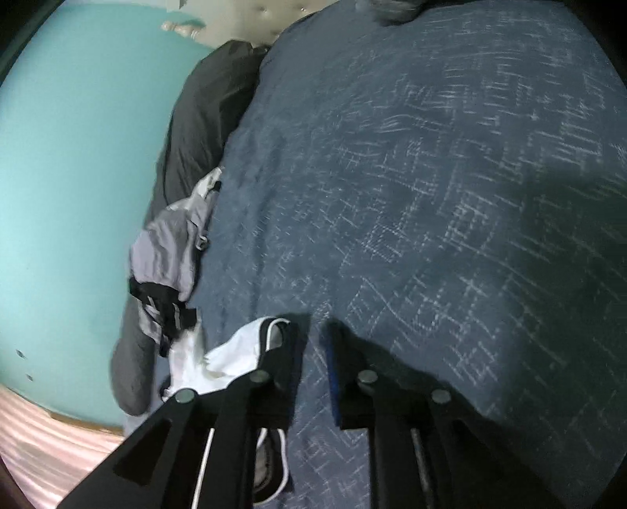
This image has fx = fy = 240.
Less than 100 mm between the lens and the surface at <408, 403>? yep
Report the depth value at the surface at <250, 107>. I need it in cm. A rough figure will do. roughly 58 cm
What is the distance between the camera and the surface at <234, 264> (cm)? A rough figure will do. roughly 27 cm
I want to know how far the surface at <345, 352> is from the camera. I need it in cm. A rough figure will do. roughly 9 cm
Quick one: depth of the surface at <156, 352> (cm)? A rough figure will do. roughly 84 cm
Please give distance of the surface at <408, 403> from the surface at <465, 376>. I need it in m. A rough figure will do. roughly 0.02 m
